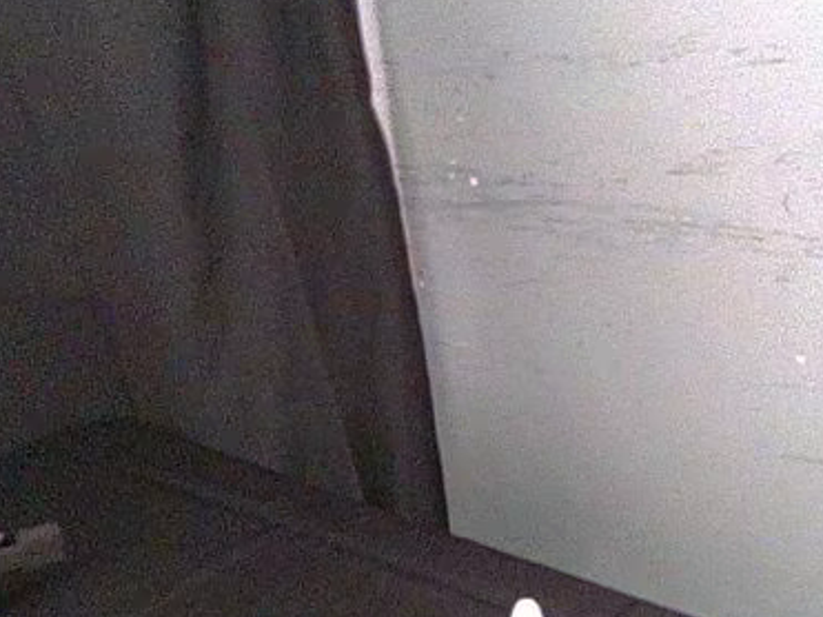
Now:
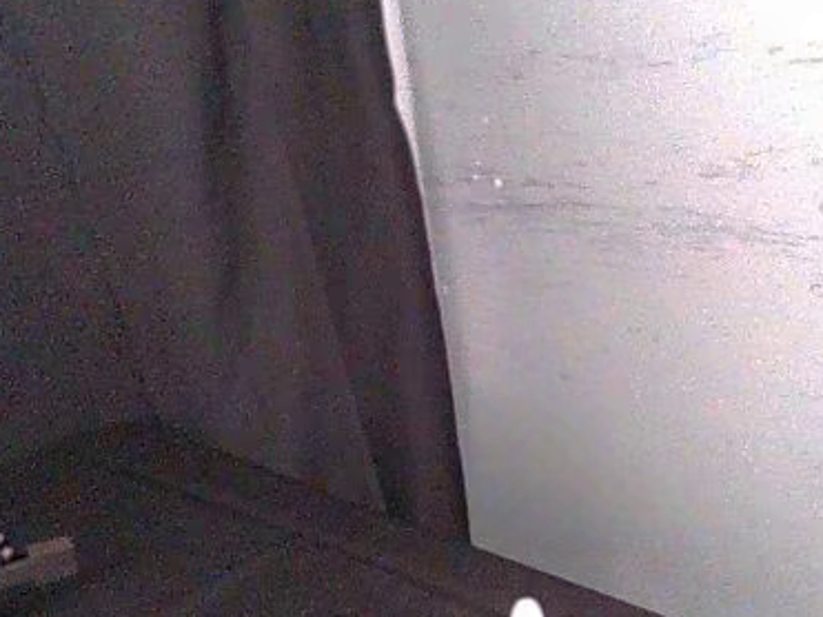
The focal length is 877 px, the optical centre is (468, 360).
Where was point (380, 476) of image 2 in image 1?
[359, 469]
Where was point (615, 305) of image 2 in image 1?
[588, 299]
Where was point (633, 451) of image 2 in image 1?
[606, 442]
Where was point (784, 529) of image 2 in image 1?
[752, 515]
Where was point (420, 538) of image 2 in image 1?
[400, 523]
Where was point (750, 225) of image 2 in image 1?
[717, 220]
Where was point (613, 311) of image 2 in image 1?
[586, 305]
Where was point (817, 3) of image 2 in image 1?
[779, 7]
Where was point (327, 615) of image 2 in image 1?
[310, 598]
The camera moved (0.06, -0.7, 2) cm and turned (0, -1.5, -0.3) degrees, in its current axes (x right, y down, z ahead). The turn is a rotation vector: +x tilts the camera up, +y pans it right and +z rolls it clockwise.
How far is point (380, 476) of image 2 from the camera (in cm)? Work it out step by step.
Same point in image 1: (359, 469)
Lens distortion: small
Corrected for the turn = (359, 469) rotated by (0, 1.5, 0.3) degrees = (382, 468)
Shift in y = 468 − 476 = -8 px, too small to triangulate
Depth by eye ≈ 99.9 cm
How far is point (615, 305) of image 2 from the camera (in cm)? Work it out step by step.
Same point in image 1: (588, 299)
Lens distortion: small
Corrected for the turn = (588, 299) rotated by (0, 1.5, 0.3) degrees = (612, 299)
Shift in y = 299 − 305 = -6 px, too small to triangulate
Depth by eye ≈ 82.0 cm
